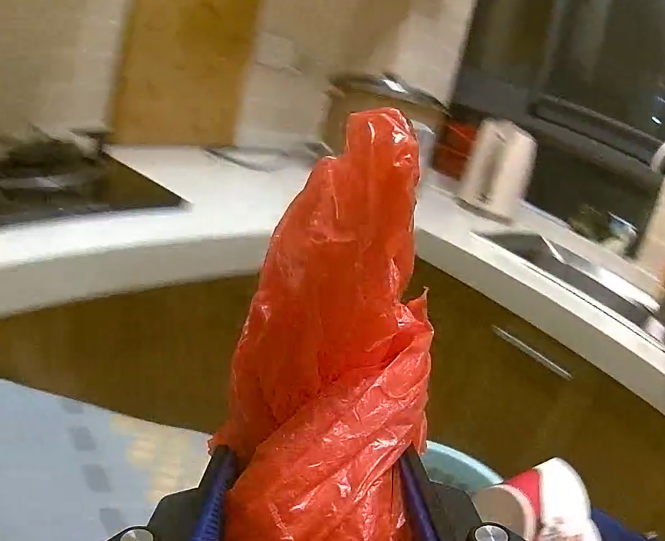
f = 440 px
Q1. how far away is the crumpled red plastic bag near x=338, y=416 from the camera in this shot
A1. Approximately 0.103 m.

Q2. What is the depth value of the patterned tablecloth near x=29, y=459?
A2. It's about 0.247 m away.

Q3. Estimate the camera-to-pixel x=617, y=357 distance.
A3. It's 0.508 m away.

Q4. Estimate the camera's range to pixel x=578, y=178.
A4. 1.077 m.

